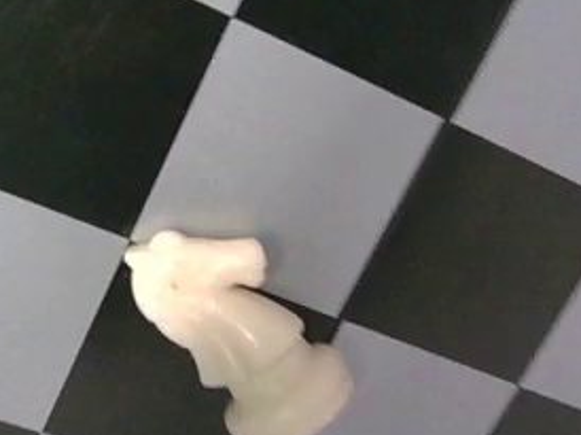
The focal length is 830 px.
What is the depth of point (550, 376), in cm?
12.9
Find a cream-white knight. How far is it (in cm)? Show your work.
Location: (196, 285)
Edge pixels: (166, 232), (315, 433)
Size in the image = √((315 − 166)² + (433 − 232)²) = 250 px
Actual size ≈ 3.2 cm
Depth = focal length × actual size ÷ size in the image = 830 × 3.2 ÷ 250 = 10.6 cm
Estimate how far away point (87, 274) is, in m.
0.110
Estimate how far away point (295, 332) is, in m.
0.107
